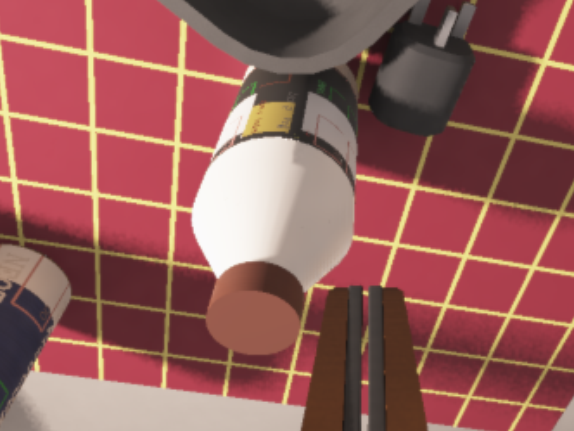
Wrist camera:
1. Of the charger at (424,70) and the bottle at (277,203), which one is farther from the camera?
charger
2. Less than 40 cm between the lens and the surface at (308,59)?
Yes
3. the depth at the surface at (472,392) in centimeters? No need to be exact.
46
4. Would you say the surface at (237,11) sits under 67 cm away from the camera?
Yes
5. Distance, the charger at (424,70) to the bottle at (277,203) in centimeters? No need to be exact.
10
